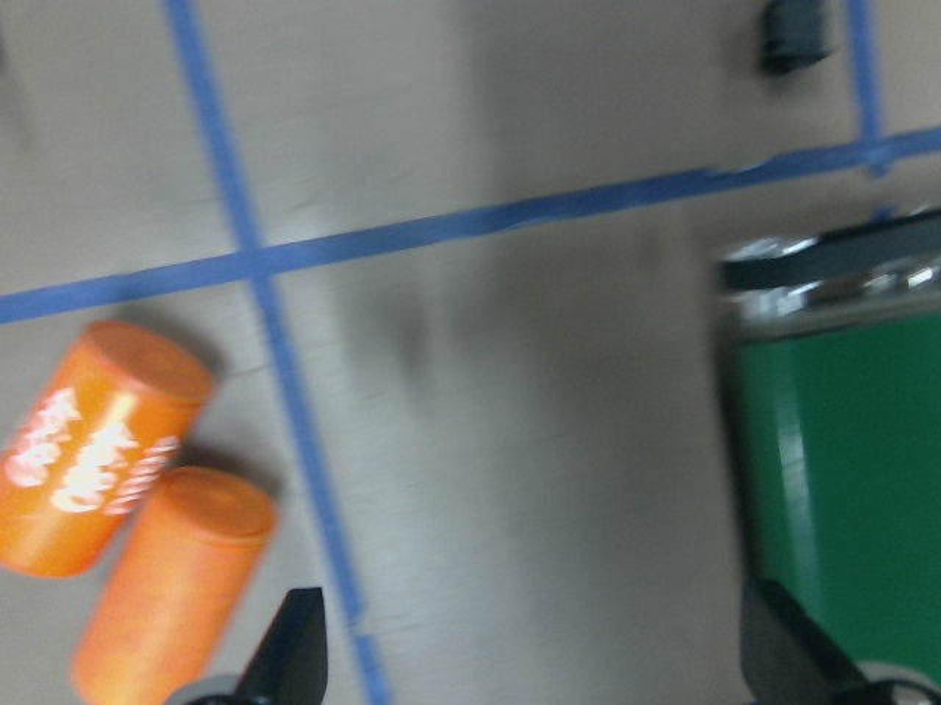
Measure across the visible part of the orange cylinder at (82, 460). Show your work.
Physical span ~ 9.2 cm
Edge pixels: (12, 569), (163, 338)
Span in pixels = sqrt((163 - 12)**2 + (569 - 338)**2) = 276 px
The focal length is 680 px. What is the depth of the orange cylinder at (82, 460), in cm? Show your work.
Depth = focal length * physical span / span in pixels = 680 * 9.2 / 276 = 22.7 cm
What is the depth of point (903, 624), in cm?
21.5
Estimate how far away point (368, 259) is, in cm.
25.5
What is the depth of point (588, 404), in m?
0.272
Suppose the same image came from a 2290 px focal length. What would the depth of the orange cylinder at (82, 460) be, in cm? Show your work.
Depth = focal length * physical span / span in pixels = 2290 * 9.2 / 276 = 76.3 cm
